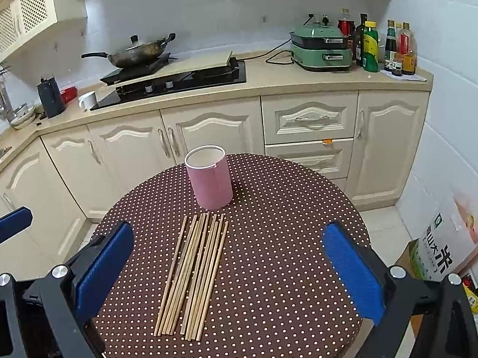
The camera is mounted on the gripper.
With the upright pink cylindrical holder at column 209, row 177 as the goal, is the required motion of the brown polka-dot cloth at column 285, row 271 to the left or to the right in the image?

Left

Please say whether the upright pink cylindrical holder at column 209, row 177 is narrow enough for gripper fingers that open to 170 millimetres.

Yes

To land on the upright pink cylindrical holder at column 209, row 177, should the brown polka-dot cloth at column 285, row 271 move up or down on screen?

Up

